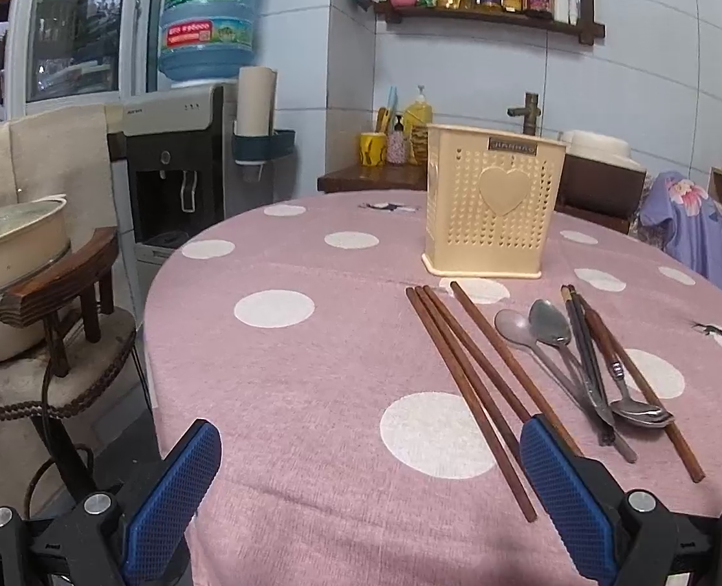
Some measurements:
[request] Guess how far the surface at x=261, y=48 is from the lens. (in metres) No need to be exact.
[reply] Depth: 0.95 metres.
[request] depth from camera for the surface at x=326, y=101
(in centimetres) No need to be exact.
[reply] The surface at x=326, y=101 sits about 97 centimetres away.
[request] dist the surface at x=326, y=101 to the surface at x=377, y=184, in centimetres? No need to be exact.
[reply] Somewhere around 28 centimetres.
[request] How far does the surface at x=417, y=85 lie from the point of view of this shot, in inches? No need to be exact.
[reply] 48 inches from the camera.
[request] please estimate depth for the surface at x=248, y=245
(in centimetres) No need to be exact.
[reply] 48 centimetres from the camera.
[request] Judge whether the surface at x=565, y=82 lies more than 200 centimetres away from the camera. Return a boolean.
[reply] False
